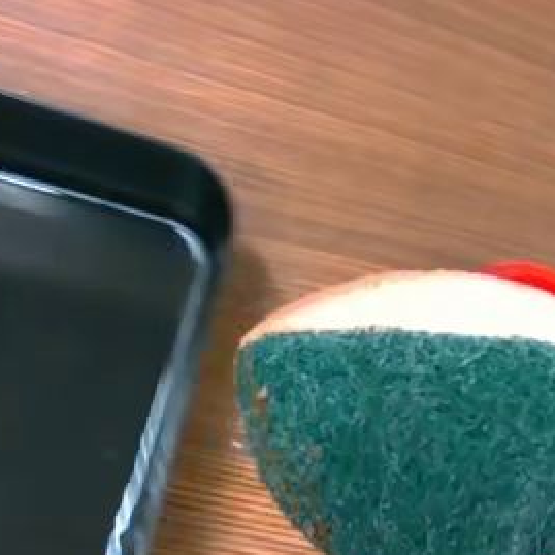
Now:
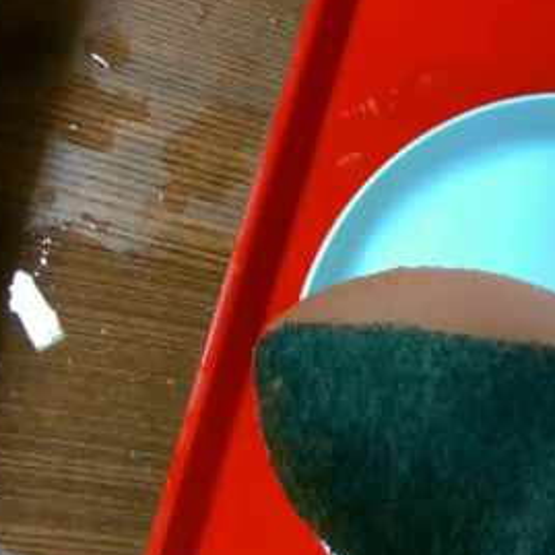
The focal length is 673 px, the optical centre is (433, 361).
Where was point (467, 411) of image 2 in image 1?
moved
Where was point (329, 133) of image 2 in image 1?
hidden
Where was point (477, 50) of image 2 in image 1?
hidden
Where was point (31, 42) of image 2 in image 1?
[193, 441]
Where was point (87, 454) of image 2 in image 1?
out of view
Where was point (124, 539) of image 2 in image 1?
out of view
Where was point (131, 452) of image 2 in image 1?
out of view
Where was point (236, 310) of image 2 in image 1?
out of view
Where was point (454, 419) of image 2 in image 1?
moved
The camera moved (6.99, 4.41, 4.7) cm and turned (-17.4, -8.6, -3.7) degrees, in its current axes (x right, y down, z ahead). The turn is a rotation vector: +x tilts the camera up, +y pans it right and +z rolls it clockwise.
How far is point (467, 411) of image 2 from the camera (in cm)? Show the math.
Same point in image 1: it moved, so can't triangulate
Estimated depth ~ 6.8 cm
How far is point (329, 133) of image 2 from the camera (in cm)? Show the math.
Same point in image 1: hidden, so can't triangulate
Estimated depth ~ 21.1 cm
